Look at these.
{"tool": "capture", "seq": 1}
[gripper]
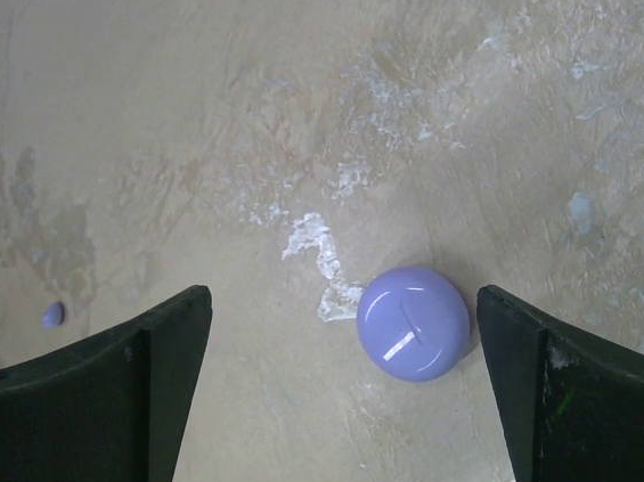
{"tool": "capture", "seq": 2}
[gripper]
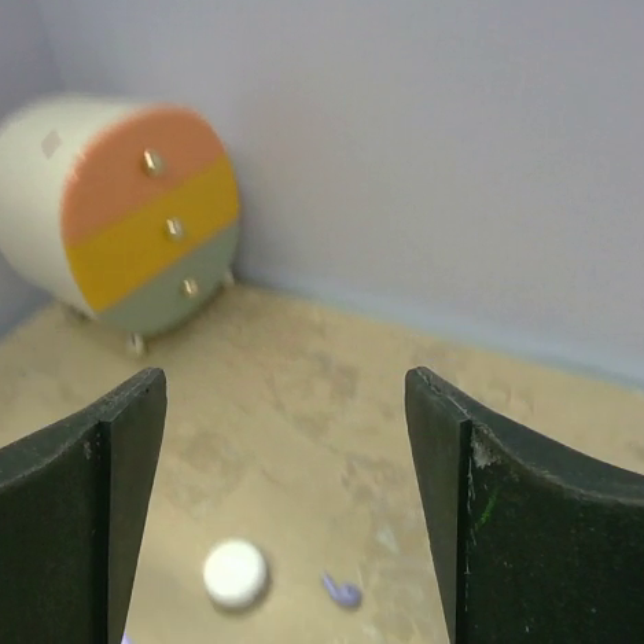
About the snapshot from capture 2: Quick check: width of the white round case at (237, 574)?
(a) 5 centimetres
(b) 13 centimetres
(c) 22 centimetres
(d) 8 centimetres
a
